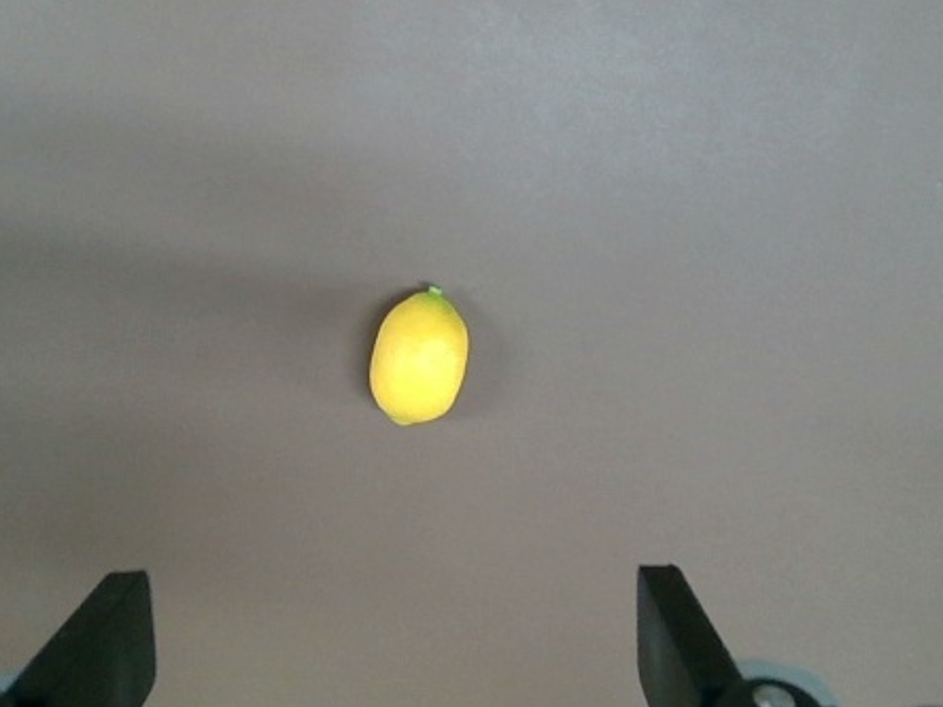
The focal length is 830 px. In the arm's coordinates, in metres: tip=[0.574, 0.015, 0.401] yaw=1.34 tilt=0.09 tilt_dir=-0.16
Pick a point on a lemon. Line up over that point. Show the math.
Lemon: at (419, 351)
Going straight down, the gripper lands at: (425, 248)
Offset right in the picture ≈ -0.003 m
Offset up in the picture ≈ -0.056 m
Picture right, in the arm's axes = (cos(yaw), sin(yaw)) = (cos(1.34), sin(1.34)) = (0.229, 0.973)
Picture up, in the arm's axes = (-sin(yaw), cos(yaw)) = (-0.973, 0.229)
Move = offset right × picture right + offset up × picture up = -0.003 × (0.229, 0.973) + (-0.056) × (-0.973, 0.229) = (0.054, -0.016) m
Target = tip + move = (0.574, 0.015) + (0.054, -0.016) = (0.628, -0.001) m
Distance to move = √(0.054² + (-0.016)²) = 0.056 m
Lined up before the move (within 0.02 m)? 0.056 ≥ 0.02, so no
